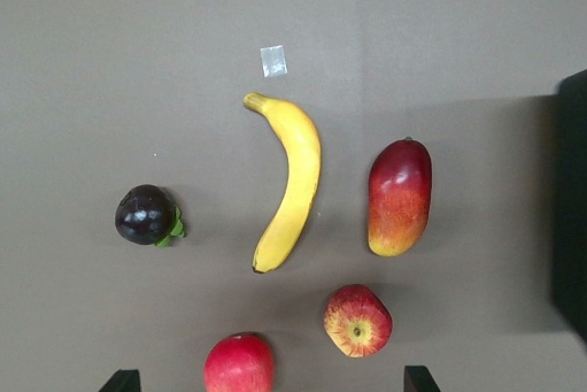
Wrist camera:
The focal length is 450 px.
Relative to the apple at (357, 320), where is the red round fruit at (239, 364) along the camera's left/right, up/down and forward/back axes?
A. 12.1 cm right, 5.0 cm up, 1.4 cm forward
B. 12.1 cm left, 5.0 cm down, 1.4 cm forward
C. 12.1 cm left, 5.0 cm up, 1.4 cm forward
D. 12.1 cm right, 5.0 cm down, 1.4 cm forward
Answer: B.
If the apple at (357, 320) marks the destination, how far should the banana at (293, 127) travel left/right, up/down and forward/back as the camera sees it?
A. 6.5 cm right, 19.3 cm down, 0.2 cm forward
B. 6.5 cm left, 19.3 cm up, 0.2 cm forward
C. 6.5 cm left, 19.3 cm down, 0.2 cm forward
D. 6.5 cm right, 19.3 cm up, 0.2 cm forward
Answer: A.
